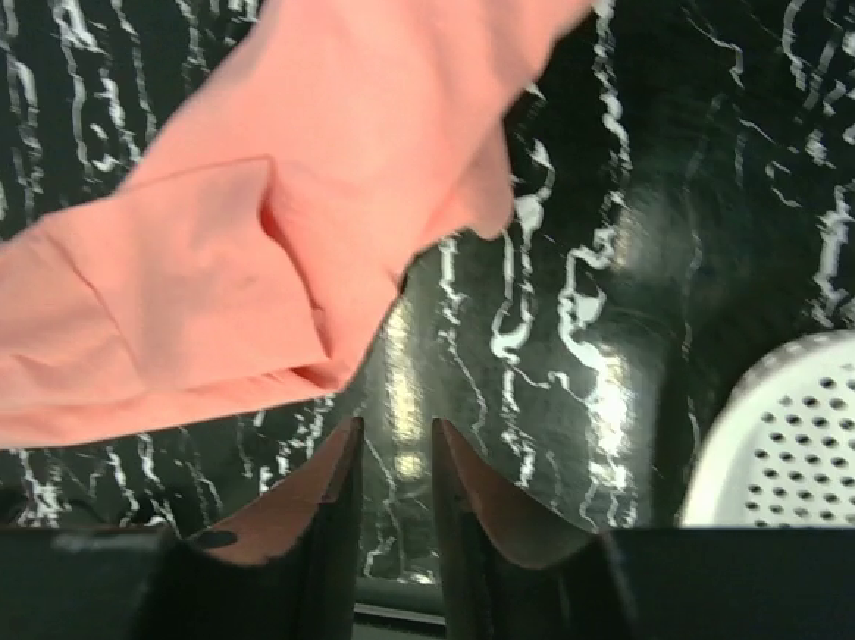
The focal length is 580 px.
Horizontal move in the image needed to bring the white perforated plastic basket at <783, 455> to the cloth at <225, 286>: left.
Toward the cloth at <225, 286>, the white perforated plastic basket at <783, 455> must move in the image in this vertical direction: up.
